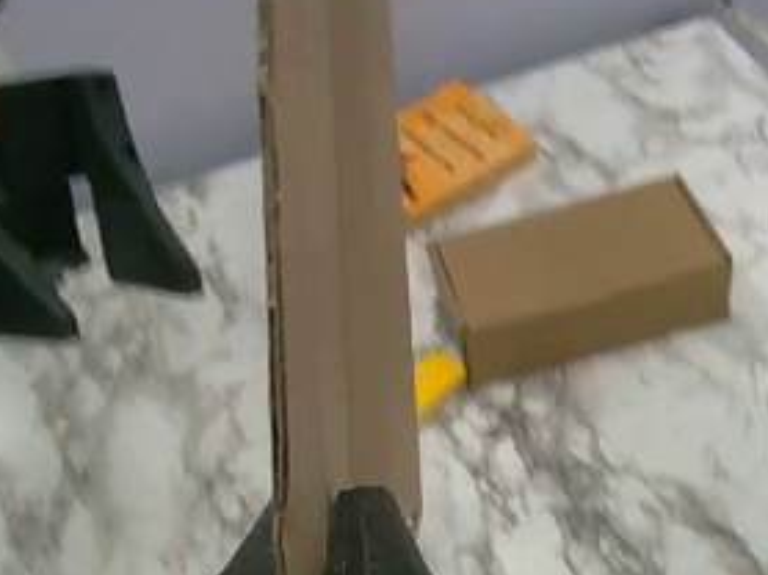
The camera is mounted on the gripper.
- How far does the cardboard box @ (x=620, y=266) extend at its longest? Report lengths in cm.
- That's around 18.1 centimeters.
- How far away does the cardboard box @ (x=620, y=266) sit from the point where this was shot? Report lengths in cm.
- Maybe 70.4 centimeters.
- Please check if the cardboard box @ (x=620, y=266)'s width goes beyond 7 centimeters. (yes/no)
- Yes
- Quick one: depth of the orange booklet @ (x=462, y=142)? Report lengths in cm.
- Its depth is about 86.2 centimeters.
